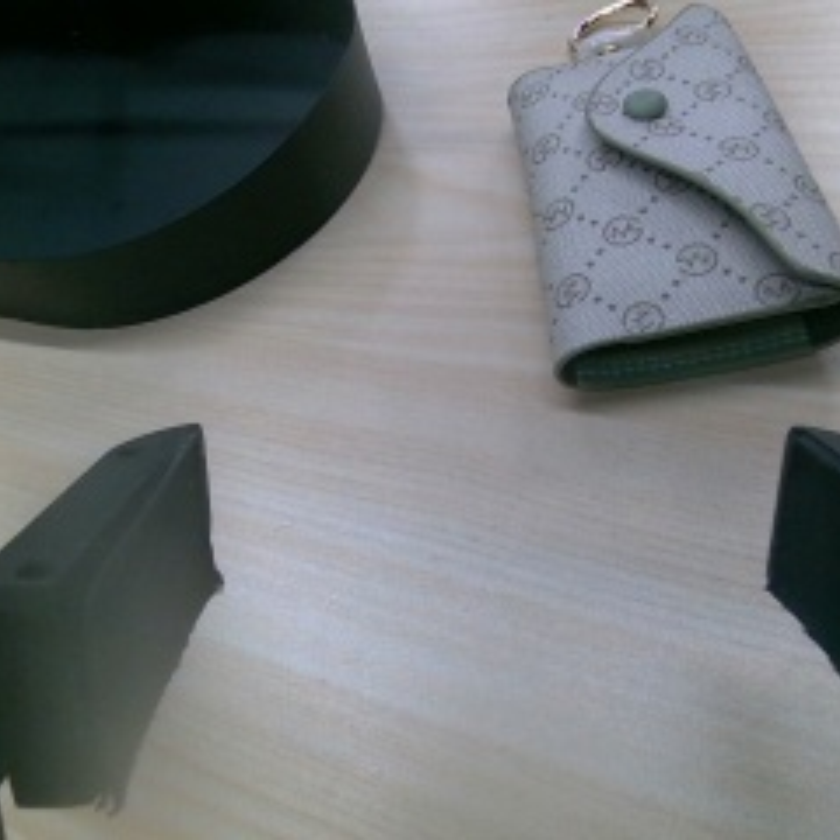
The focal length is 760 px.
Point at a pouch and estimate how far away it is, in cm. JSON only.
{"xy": [687, 204], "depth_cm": 17.0}
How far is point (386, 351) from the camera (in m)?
0.197
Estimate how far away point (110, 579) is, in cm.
7.1
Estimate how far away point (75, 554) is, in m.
0.068
